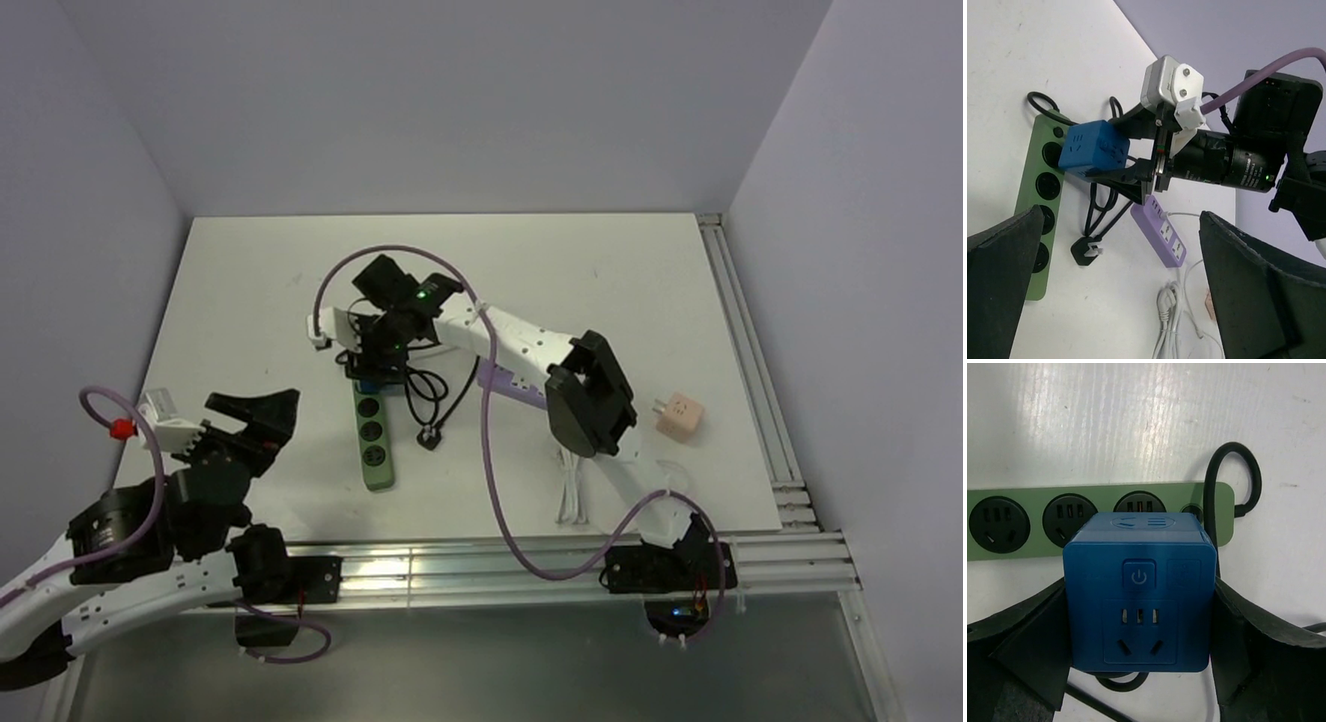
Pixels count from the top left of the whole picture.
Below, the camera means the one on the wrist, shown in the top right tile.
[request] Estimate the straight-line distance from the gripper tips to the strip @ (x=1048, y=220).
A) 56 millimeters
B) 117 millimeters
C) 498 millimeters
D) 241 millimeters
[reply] D
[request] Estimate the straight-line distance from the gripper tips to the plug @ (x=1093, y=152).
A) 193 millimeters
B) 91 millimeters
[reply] A
